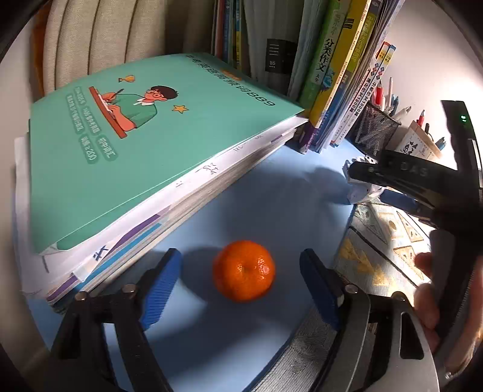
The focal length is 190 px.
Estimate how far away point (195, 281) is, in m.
0.109
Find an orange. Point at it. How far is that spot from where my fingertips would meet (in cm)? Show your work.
Where the fingertips would meet: pixel (239, 249), depth ≈ 13.1 cm
Orange: pixel (244, 268), depth ≈ 9.2 cm
Forward = object depth - fingertip depth = 9.2 - 13.1 = -3.9 cm
Right of the fingertips ≈ 0.3 cm
Down from the fingertips ≈ 0.0 cm
Total distance = √(forward² + right² + down²) = √((-3.9)² + 0.3² + 0.0²) = 3.9 cm
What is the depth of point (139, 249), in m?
0.096
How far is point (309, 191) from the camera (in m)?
0.187
